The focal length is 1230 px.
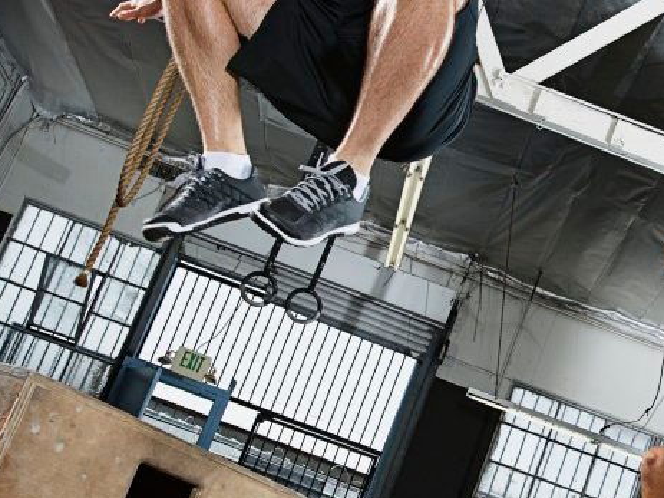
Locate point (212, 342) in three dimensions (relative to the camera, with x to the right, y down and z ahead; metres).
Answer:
(-0.91, 0.73, 10.13)

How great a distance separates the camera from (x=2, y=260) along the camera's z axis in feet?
33.8

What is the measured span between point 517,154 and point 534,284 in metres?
2.30

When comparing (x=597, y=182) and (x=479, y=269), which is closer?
(x=597, y=182)

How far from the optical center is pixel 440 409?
1023 cm

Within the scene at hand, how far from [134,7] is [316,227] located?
958 mm

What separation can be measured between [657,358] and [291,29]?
8854 mm

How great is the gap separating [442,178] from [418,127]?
695 centimetres

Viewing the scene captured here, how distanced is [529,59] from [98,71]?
11.4ft

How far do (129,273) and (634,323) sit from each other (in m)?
4.19

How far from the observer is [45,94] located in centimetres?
1034

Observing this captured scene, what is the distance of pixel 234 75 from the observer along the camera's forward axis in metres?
2.17

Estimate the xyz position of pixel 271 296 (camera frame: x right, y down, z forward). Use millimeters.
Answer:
(-250, 204, 5504)

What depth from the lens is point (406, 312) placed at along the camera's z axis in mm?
10414

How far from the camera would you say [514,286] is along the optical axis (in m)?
10.5

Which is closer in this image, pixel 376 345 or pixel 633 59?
pixel 633 59

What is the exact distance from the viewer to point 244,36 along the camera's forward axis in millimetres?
2169

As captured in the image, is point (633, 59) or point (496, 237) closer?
point (633, 59)

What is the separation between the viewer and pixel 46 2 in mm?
8543

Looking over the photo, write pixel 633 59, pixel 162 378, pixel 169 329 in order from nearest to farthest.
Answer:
pixel 633 59 → pixel 162 378 → pixel 169 329

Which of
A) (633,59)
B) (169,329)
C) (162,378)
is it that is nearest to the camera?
(633,59)

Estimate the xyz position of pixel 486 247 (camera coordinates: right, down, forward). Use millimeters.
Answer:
(1280, -9, 10154)

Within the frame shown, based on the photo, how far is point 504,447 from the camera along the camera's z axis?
33.5ft
